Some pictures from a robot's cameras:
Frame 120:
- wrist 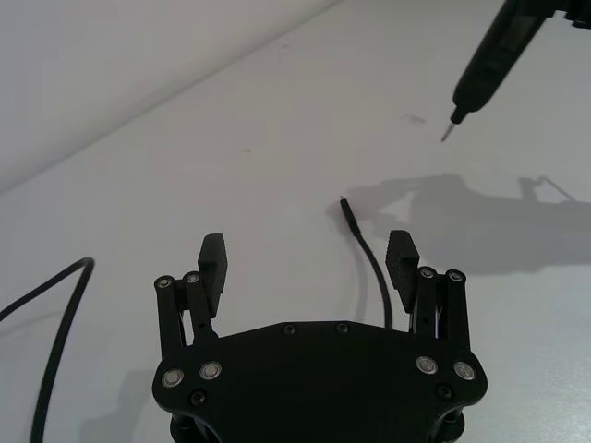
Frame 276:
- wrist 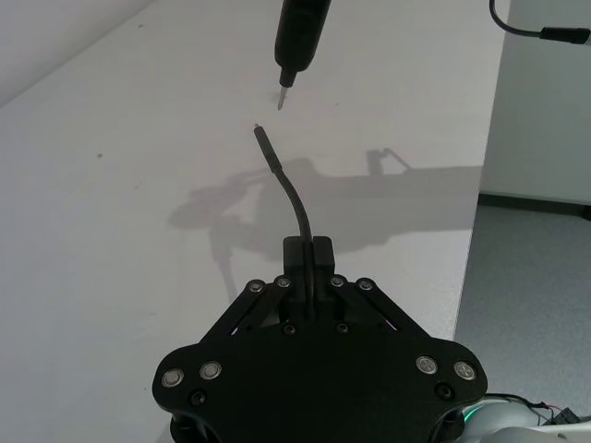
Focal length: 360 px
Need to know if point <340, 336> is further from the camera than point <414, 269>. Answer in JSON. {"result": false}
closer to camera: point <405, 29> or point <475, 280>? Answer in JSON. {"result": "point <405, 29>"}
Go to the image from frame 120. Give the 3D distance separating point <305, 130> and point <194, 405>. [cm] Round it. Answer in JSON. {"result_cm": 39}
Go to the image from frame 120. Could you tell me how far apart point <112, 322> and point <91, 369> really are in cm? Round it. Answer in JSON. {"result_cm": 4}
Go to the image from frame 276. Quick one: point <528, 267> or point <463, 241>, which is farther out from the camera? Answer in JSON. {"result": "point <528, 267>"}
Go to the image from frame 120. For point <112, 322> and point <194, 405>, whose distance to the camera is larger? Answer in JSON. {"result": "point <112, 322>"}
